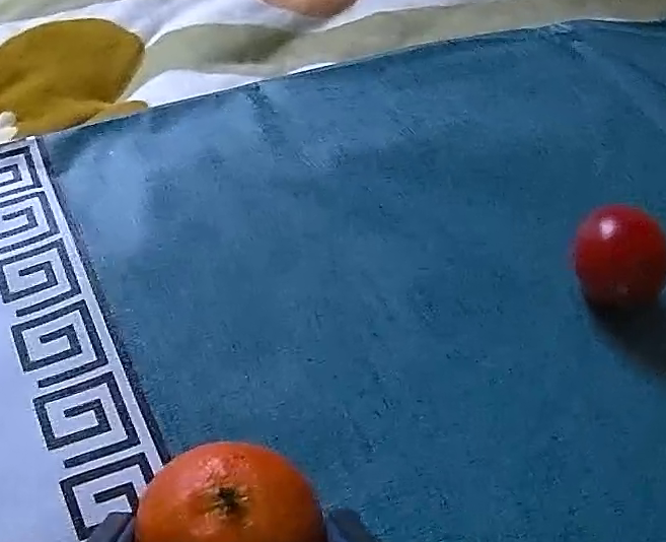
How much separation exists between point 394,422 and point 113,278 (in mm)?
88

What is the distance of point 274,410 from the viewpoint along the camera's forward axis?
188 mm

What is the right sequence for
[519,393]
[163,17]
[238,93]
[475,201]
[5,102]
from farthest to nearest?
[163,17], [5,102], [238,93], [475,201], [519,393]

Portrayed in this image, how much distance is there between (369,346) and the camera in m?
0.204

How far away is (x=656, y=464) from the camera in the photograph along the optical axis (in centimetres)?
19.1

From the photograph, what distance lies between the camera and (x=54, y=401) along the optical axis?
180 millimetres

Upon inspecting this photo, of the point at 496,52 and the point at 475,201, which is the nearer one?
the point at 475,201

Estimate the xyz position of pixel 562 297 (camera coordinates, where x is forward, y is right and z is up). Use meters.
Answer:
(0.226, 0.071, -0.007)

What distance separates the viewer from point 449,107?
28.0 cm

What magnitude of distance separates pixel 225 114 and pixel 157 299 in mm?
87

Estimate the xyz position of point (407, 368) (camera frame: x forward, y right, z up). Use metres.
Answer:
(0.201, 0.020, -0.026)

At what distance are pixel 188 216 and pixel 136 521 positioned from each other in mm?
112

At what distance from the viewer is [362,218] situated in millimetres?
236

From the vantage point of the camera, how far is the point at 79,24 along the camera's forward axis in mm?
615

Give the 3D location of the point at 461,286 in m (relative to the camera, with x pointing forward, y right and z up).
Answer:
(0.223, 0.038, -0.004)

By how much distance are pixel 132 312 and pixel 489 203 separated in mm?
121

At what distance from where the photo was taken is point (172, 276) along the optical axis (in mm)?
211

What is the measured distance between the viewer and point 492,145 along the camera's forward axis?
269mm

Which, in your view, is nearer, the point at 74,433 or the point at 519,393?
the point at 74,433

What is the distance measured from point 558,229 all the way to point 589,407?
0.068 meters

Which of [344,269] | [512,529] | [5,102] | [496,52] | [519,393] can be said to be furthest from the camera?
[5,102]

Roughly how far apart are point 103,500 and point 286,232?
3.88 inches

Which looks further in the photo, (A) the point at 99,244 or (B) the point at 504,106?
(B) the point at 504,106
